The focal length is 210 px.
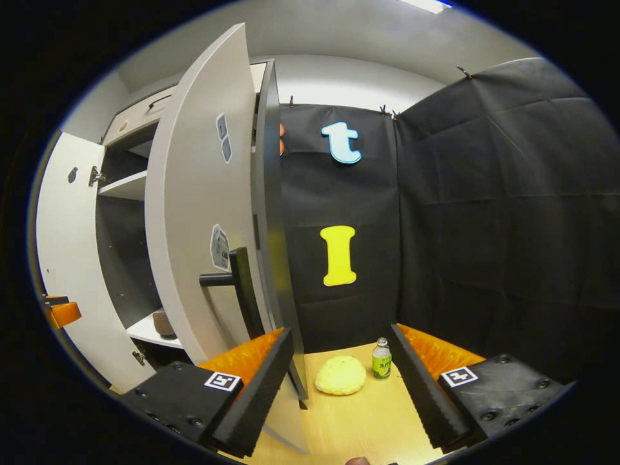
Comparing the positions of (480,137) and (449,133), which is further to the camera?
(449,133)

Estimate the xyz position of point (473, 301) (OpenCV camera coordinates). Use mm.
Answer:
(631, 312, 585)

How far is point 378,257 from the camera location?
42.03 inches

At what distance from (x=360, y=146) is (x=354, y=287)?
0.880 m

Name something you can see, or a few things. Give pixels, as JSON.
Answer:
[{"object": "bar handle", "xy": [234, 281]}]

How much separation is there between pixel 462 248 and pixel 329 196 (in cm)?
68.0

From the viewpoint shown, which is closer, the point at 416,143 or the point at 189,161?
the point at 189,161

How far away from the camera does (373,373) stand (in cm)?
53.7

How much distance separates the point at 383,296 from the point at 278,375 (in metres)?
1.120

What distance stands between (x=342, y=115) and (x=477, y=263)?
1135 mm

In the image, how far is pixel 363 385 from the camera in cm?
50.4

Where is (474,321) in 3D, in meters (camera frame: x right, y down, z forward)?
(0.642, 0.406, 0.560)

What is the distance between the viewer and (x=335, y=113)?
104.4 centimetres

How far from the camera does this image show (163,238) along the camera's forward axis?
0.317 ft

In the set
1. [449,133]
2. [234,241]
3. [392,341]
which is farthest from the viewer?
[449,133]

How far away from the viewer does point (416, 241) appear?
0.952 meters

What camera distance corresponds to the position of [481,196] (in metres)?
0.558

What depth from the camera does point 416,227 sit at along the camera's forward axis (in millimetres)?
949
